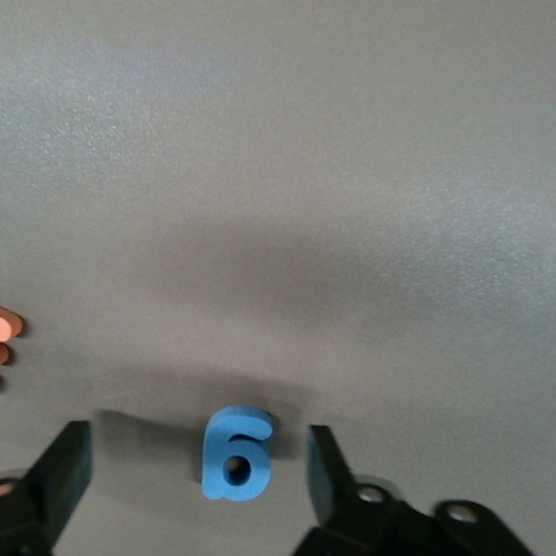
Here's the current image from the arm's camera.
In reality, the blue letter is 2 cm wide.
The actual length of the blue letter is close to 3 cm.
